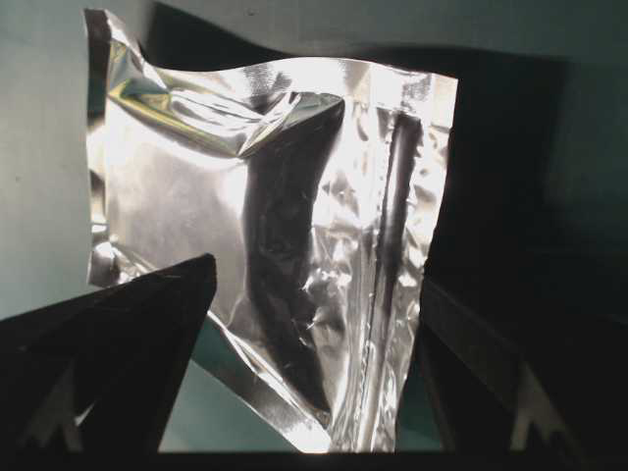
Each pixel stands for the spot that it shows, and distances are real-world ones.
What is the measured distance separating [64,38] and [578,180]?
0.249m

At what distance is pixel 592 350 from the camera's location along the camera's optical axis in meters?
0.087

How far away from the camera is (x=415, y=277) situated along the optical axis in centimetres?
15.2

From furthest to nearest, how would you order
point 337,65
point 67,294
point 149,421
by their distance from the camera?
1. point 67,294
2. point 337,65
3. point 149,421

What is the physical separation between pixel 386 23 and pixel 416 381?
0.308 ft

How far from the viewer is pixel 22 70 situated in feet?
1.116

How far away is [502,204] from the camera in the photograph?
0.471 ft

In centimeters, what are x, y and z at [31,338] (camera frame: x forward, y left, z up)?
(9.5, 4.1, -1.4)

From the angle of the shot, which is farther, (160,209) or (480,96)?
(160,209)

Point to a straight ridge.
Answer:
(388, 246)

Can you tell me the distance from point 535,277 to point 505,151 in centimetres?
2.8

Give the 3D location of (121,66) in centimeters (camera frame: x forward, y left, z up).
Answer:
(23.0, 6.8, 6.4)

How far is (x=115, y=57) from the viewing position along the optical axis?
231mm

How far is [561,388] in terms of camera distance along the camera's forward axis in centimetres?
7.9

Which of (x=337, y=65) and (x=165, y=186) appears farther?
(x=165, y=186)

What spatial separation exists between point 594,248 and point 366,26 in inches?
3.11

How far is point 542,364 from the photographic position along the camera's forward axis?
85 millimetres

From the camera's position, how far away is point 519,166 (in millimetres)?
139
